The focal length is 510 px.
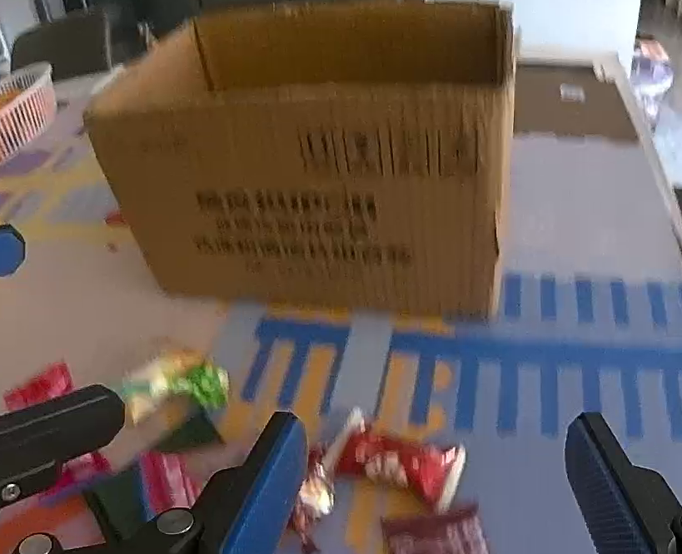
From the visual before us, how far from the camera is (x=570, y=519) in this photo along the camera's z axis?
20.4 cm

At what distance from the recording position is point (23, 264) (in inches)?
16.82

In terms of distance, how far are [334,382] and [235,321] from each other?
85 mm

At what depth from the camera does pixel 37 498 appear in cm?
25.7

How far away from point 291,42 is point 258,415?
9.85 inches

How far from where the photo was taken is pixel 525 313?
0.295 meters

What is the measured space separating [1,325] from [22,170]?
0.303 meters

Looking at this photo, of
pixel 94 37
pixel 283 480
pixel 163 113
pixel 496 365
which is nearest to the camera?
pixel 283 480

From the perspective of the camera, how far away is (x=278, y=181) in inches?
9.88

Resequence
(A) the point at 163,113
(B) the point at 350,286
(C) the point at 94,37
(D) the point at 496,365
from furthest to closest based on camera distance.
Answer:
(C) the point at 94,37, (B) the point at 350,286, (D) the point at 496,365, (A) the point at 163,113

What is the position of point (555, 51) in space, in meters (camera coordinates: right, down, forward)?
(0.267, -0.297, 0.580)

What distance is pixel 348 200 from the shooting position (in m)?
0.249

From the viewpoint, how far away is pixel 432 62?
324mm

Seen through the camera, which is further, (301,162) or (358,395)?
(358,395)

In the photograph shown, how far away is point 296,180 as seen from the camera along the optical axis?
0.248m

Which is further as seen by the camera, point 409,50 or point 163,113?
point 409,50

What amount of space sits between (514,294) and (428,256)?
0.079 meters

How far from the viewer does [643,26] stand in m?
2.629

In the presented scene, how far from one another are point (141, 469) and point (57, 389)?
0.080 metres

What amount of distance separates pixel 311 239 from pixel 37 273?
298mm

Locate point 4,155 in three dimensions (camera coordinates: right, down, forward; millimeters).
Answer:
(-500, -171, 618)

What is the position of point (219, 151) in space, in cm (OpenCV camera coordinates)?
(-6.2, -6.1, 24.6)
